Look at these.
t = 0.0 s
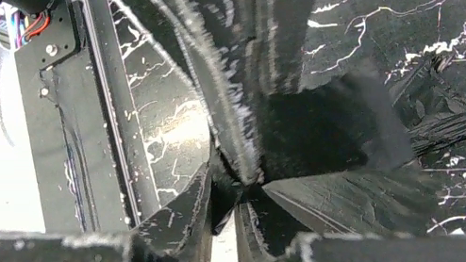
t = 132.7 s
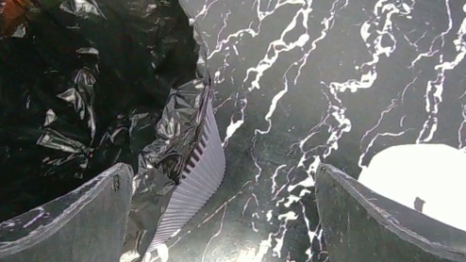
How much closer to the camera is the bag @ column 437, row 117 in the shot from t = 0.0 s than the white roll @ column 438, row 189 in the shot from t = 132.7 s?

5.1 cm.

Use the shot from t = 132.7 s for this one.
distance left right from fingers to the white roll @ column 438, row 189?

Right 20.6 cm.

